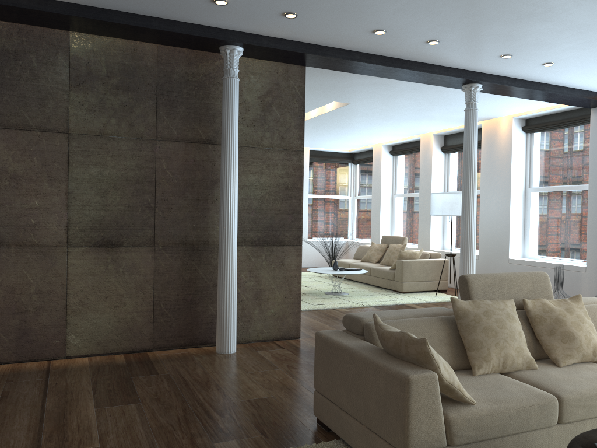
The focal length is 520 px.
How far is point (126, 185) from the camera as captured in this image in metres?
4.78

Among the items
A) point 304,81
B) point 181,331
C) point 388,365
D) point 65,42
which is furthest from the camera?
point 304,81

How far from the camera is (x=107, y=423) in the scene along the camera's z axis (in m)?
3.23

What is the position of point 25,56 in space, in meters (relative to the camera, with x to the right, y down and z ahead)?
(-2.34, -1.43, 4.42)

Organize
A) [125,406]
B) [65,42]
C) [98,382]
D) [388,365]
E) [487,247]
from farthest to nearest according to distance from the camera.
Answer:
[487,247] → [65,42] → [98,382] → [125,406] → [388,365]

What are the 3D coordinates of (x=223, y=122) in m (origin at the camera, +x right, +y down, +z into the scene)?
(-0.71, -0.96, 4.89)

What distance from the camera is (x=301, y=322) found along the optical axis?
20.9ft

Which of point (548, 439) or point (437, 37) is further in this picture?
point (437, 37)

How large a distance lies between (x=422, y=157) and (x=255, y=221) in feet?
20.7

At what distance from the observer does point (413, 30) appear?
4.62 m

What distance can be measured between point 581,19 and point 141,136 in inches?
156

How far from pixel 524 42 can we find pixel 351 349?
365cm

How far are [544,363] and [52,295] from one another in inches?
156

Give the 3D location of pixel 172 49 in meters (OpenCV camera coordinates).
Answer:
(-1.20, -1.66, 4.92)

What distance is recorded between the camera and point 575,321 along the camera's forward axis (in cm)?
347

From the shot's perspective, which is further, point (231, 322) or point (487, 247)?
point (487, 247)

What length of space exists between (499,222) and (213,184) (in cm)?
560

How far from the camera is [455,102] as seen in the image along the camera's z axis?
7.47 m

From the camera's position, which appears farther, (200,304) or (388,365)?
(200,304)

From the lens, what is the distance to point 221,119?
202 inches

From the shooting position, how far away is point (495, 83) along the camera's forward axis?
19.7 feet

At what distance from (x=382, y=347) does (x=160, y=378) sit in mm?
1992

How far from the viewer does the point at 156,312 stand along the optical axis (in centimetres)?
492
